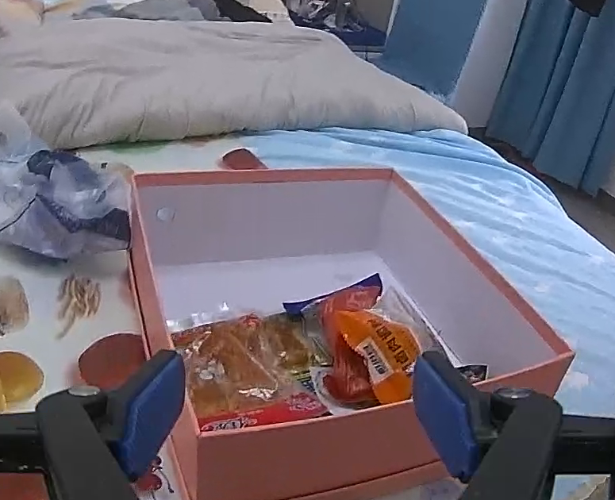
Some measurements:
So how far away from us is the pink box located at (342, 458) in this picture in inches?
Answer: about 14.9 inches
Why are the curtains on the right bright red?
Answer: They aren't red; they're blue.
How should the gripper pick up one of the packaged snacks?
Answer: Grip it gently by the wrapper so the package doesn't get crushed or torn.
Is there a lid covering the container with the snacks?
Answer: No, it is open at the top, so the packets inside can be seen.
